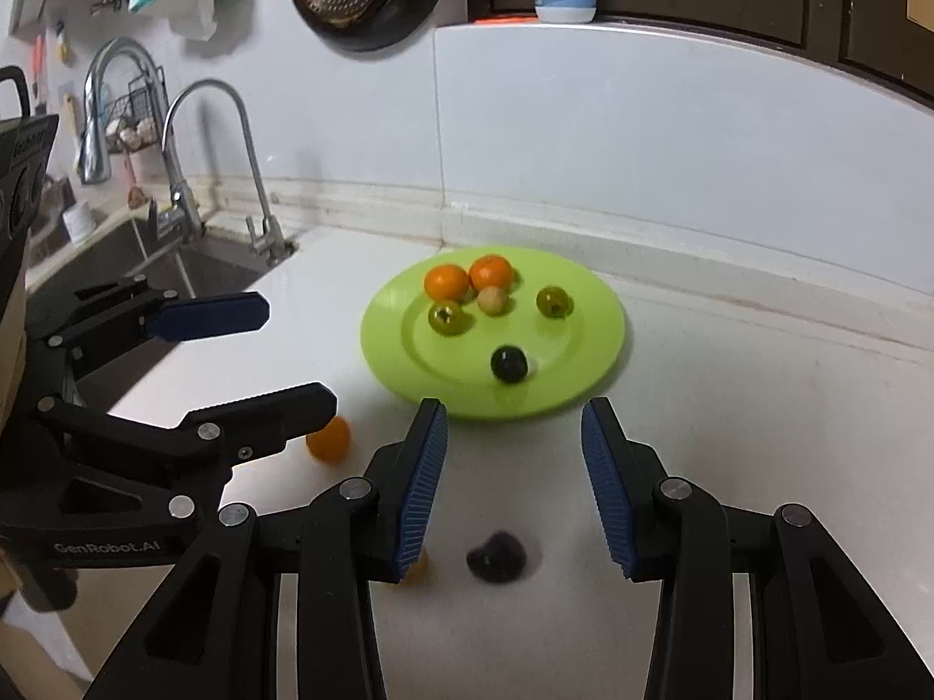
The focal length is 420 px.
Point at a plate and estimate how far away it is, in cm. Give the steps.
Position in the image: (570, 355)
Edges: (360, 333), (624, 333)
Size in pixels = 624 - 360 = 264 px
Actual size ≈ 21.4 cm
Depth = focal length * actual size / size in pixels = 420 * 21.4 / 264 = 34.0 cm
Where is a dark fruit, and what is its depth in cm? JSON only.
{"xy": [498, 561], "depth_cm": 18.0}
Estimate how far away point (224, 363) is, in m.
0.321
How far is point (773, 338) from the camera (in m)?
0.344
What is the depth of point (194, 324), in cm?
13.8
